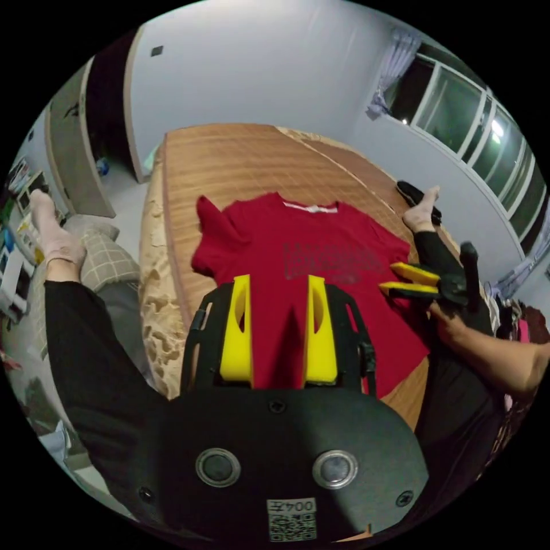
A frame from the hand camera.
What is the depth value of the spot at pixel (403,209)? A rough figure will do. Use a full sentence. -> The distance from the camera to the spot at pixel (403,209) is 662 mm.
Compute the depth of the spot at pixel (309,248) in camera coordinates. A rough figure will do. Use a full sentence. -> The spot at pixel (309,248) appears at a camera distance of 329 mm.
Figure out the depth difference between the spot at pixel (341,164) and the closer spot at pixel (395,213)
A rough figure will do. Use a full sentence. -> The front-to-back separation from the spot at pixel (395,213) back to the spot at pixel (341,164) is 170 mm.
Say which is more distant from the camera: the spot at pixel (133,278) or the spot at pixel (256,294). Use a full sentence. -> Of the spot at pixel (133,278) and the spot at pixel (256,294), the camera is farther from the spot at pixel (133,278).
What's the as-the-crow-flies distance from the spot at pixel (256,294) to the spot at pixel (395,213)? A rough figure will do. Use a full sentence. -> The 3D distance between the spot at pixel (256,294) and the spot at pixel (395,213) comes to 734 mm.
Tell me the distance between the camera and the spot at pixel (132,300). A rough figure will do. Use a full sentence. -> In this image, the depth of the spot at pixel (132,300) is roughly 360 mm.
